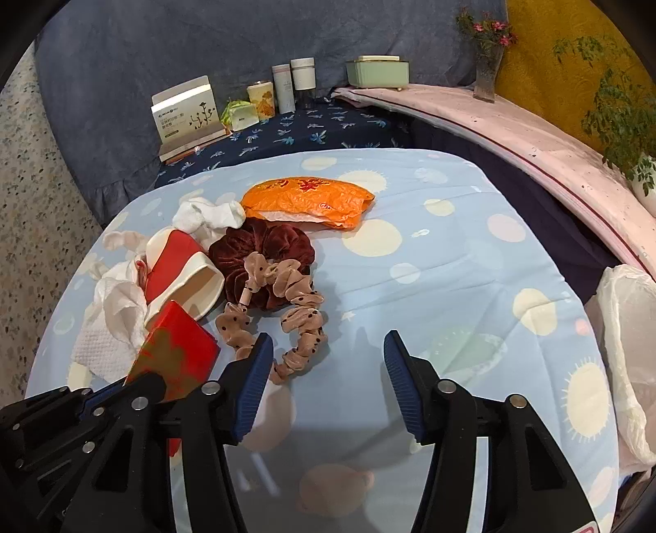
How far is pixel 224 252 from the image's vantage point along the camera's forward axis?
7.03 inches

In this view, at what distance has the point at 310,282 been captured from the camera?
15.5cm

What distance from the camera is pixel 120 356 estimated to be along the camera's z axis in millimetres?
148

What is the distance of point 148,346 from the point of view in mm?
114

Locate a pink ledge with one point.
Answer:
[533,135]

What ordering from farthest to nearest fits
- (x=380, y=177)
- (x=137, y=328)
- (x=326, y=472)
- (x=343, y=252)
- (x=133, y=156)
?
(x=133, y=156)
(x=380, y=177)
(x=343, y=252)
(x=137, y=328)
(x=326, y=472)

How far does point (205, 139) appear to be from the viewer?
582 millimetres

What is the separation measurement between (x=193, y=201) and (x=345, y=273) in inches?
6.28

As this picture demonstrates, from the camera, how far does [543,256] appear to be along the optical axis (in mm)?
190

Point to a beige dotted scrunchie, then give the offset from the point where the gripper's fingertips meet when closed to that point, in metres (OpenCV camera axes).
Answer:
(290,315), offset (-0.024, -0.013, 0.014)

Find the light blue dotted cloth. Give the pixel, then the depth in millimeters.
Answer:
[451, 254], 202 millimeters

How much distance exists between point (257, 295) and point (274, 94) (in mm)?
850

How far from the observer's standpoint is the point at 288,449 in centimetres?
11.7

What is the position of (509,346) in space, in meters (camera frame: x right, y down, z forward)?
(0.125, 0.049, 0.140)

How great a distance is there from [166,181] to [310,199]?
463mm

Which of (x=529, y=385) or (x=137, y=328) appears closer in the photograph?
(x=529, y=385)

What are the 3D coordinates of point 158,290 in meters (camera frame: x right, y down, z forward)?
(-0.136, 0.012, 0.167)

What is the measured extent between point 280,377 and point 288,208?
0.467 ft

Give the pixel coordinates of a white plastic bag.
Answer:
(627,349)

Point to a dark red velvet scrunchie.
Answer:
(263,250)

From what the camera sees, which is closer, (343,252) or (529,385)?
(529,385)

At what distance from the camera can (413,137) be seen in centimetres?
65.0
